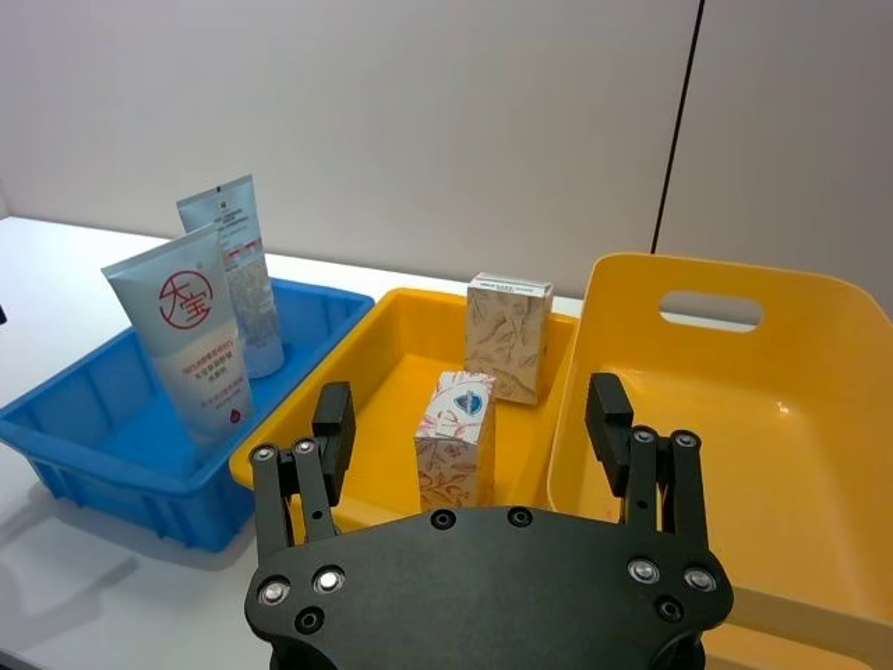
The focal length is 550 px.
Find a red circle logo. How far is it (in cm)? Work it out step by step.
Location: (186, 299)
Edges: (186, 271), (186, 328)
Apparent size = 328 - 271 = 57 px
True size: about 3.5 cm
Distance = focal length * true size / apparent size = 550 * 3.5 / 57 = 33.8 cm
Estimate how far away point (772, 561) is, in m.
0.33
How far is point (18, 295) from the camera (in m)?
0.60
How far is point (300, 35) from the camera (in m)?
0.52
